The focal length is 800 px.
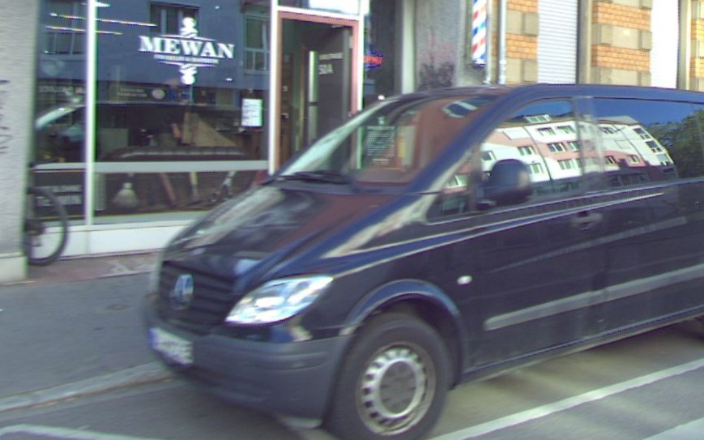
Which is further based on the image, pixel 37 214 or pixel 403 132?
pixel 37 214

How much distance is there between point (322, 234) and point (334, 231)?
78mm

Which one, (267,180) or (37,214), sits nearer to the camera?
(267,180)

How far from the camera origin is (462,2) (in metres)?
9.68

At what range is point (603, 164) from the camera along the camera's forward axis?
15.6 ft

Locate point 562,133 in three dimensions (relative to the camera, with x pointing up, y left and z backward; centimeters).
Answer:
(52, -135, -501)

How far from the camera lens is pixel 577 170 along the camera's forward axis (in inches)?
187

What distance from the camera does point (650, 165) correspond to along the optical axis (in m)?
5.04

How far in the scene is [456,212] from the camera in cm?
409

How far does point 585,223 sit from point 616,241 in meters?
0.27

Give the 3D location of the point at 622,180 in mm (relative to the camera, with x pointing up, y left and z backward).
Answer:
(233, -1736, -4984)

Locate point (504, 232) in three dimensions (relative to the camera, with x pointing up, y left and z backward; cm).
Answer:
(-7, -82, -426)

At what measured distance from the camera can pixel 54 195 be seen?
7963 mm

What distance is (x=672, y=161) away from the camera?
5247mm

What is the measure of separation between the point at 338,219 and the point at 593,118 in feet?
6.10

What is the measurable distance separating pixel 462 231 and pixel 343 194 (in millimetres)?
644

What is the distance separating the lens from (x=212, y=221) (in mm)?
4705

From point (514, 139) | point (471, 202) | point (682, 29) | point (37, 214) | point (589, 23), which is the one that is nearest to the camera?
point (471, 202)

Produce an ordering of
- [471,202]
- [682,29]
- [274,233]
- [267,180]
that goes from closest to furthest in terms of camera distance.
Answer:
[274,233], [471,202], [267,180], [682,29]

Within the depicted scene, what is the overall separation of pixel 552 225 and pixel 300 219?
57.4 inches

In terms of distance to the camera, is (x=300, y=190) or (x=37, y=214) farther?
(x=37, y=214)

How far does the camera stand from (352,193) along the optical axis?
418 centimetres

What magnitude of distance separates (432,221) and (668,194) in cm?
189
